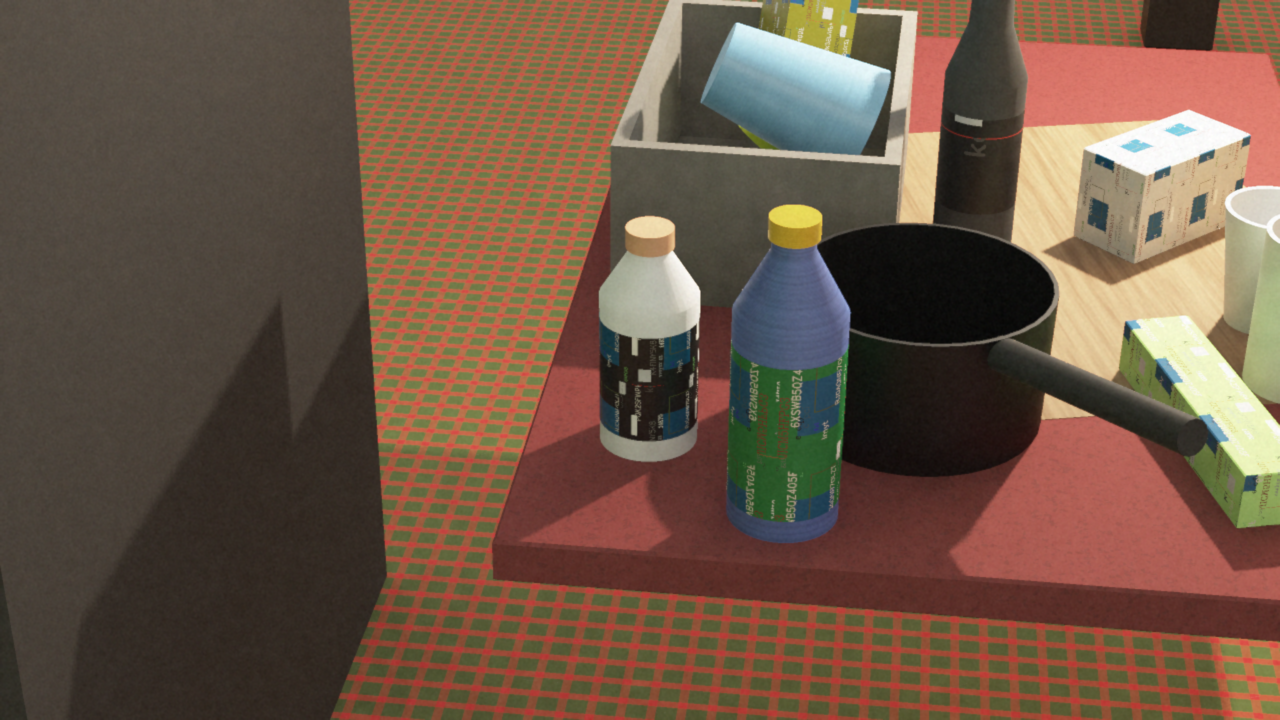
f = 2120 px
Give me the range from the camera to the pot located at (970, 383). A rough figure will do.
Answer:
4 feet
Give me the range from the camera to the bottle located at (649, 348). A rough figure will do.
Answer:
4 feet
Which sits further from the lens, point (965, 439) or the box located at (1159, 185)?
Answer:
the box located at (1159, 185)
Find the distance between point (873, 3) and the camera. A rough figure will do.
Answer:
13 feet
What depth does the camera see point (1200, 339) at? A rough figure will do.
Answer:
5 feet
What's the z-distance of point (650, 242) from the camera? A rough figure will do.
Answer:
4 feet
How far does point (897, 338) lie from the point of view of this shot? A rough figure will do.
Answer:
5 feet
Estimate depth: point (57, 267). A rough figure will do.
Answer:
4 feet
